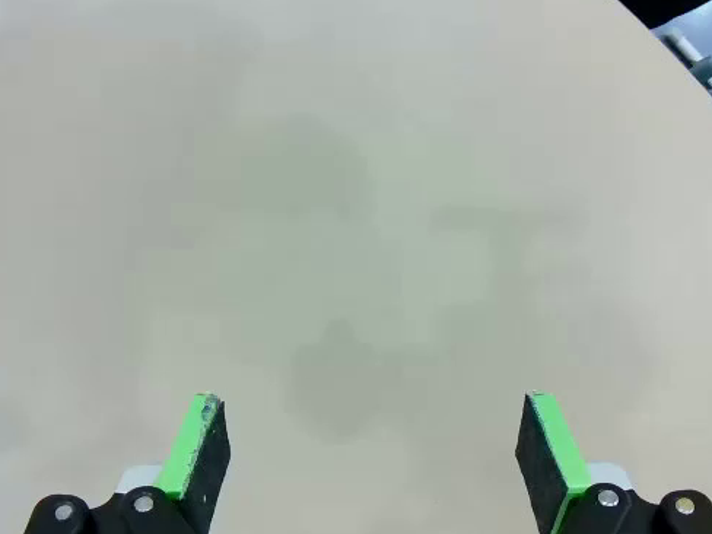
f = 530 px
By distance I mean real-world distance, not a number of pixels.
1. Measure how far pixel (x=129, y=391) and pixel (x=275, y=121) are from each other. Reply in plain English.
The Euclidean distance from pixel (x=129, y=391) to pixel (x=275, y=121) measures 6.1 in.
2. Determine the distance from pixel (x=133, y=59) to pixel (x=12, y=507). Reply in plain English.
Pixel (x=133, y=59) and pixel (x=12, y=507) are 10.0 in apart.
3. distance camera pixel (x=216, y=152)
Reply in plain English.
The depth at pixel (x=216, y=152) is 10.2 in.
